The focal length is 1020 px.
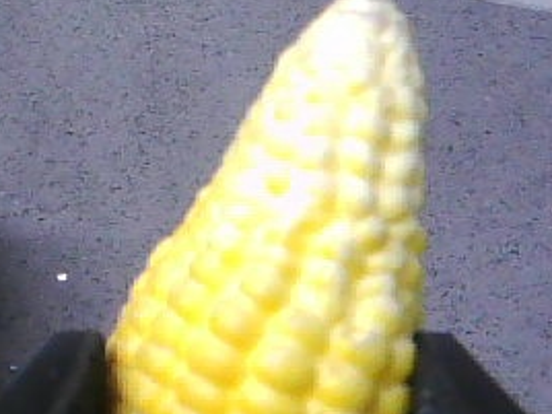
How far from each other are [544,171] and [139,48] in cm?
27.3

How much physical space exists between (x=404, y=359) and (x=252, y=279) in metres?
0.019

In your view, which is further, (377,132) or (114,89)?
(114,89)

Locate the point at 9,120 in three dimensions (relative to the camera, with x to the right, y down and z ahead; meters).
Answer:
(-0.167, -0.054, 0.631)

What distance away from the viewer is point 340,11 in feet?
0.385

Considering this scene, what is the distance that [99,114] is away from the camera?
2.079 ft

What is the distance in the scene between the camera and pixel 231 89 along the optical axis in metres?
0.645

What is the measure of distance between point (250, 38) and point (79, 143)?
13.6cm

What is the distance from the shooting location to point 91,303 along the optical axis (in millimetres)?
554

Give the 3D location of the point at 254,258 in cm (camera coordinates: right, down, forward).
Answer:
(-0.2, 0.5, 10.6)

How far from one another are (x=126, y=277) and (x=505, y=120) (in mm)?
241

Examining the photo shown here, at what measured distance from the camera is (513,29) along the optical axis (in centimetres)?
65.7

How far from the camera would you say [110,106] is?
0.638 meters

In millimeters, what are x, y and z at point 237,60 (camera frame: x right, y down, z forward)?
(-25, -96, 658)

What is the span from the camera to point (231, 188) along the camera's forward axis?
0.111 metres

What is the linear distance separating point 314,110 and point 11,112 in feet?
1.819

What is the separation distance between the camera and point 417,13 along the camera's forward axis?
680 millimetres

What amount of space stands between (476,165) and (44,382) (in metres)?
0.504

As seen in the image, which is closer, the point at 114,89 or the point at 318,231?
the point at 318,231

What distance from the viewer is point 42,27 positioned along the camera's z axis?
2.219 feet
